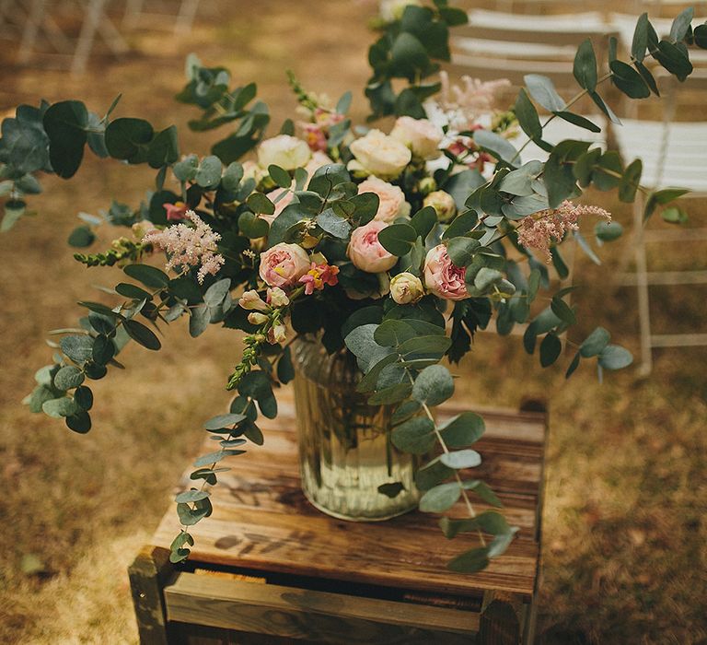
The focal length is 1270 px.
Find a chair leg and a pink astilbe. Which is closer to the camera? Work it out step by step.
Chair leg: at (643, 291), depth ≈ 268.0 cm
Pink astilbe: at (554, 225), depth ≈ 137.9 cm
Compare the depths: 137.9 < 268.0
Closer to the camera: pink astilbe
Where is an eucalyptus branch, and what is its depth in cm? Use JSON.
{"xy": [447, 451], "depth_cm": 131.6}
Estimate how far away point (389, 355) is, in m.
1.375
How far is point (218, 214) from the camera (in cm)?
155.6
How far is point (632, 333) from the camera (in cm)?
282.0
